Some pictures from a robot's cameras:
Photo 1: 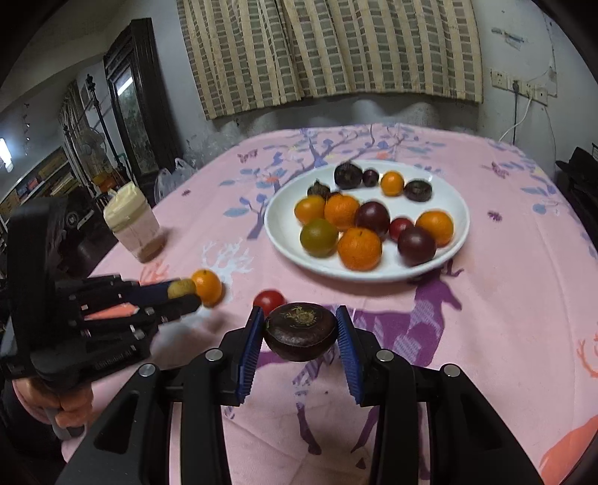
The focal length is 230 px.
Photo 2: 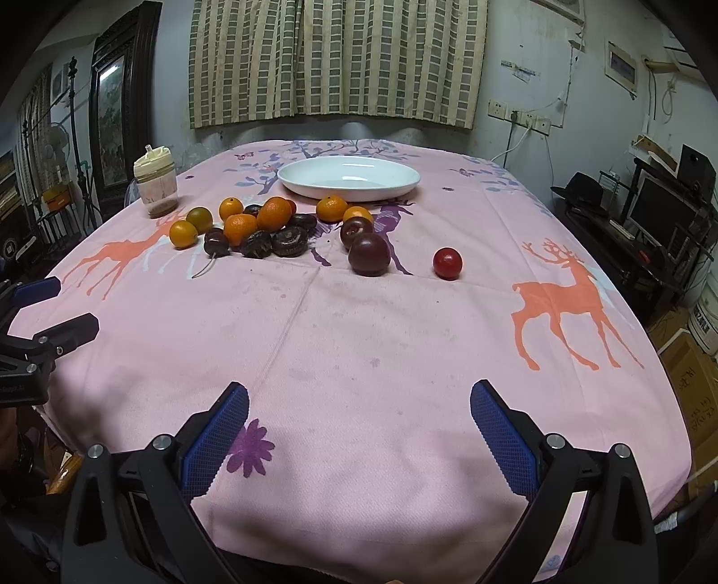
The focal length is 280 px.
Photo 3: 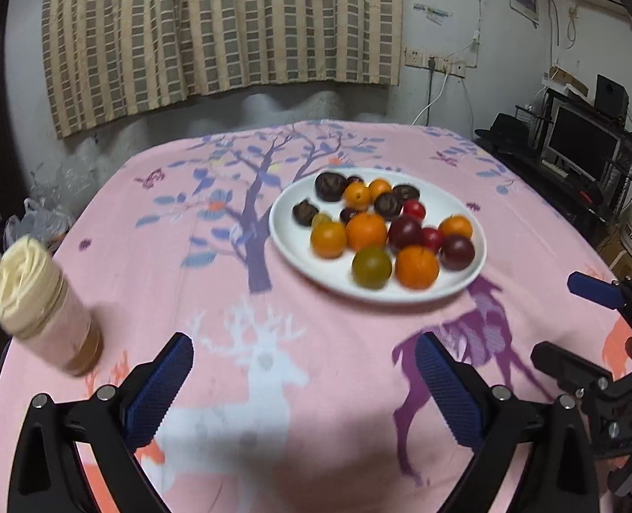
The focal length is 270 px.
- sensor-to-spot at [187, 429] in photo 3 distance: 6.2 inches
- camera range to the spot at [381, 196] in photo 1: 12.4 inches
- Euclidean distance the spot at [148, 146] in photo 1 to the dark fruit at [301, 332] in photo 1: 69.5 inches
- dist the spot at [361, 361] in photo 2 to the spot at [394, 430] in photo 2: 2.2 inches
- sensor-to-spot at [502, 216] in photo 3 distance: 14.4 inches
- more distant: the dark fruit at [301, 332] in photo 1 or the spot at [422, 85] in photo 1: the spot at [422, 85] in photo 1
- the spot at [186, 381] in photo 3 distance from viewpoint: 7.4 inches
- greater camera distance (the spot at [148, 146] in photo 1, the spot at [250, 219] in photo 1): the spot at [148, 146] in photo 1
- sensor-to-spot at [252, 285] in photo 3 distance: 10.5 inches
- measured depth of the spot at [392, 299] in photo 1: 7.8 inches
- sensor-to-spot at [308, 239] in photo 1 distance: 9.3 inches
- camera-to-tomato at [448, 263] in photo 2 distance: 10.3 inches
